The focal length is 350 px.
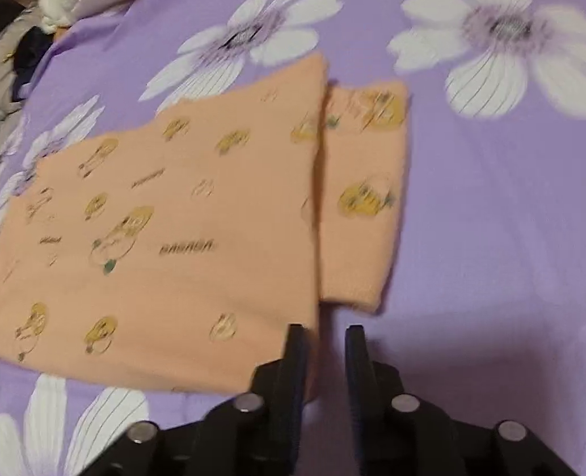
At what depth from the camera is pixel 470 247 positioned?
0.460ft

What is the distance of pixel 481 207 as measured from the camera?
149 millimetres

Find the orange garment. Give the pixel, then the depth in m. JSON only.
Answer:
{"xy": [169, 241], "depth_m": 0.188}

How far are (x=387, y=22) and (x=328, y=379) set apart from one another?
309mm

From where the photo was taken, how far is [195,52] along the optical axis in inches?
14.91

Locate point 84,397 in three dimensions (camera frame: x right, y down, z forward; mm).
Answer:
(-127, 92, 164)

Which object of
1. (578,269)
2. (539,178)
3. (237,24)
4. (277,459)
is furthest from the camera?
(237,24)

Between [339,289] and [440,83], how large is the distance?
0.538 ft

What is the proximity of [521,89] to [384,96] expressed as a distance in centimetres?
9.9

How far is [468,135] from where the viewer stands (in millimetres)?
174

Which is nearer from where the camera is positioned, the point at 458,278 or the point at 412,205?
the point at 458,278

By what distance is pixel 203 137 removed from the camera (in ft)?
0.79

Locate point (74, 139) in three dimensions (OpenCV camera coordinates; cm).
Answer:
(-28.7, -12.7, 37.3)

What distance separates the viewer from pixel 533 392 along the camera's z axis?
9.9 centimetres

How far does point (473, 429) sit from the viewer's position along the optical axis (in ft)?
0.22

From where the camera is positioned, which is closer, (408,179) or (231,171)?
(408,179)

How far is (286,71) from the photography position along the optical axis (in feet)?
0.82

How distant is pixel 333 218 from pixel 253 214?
0.142 ft
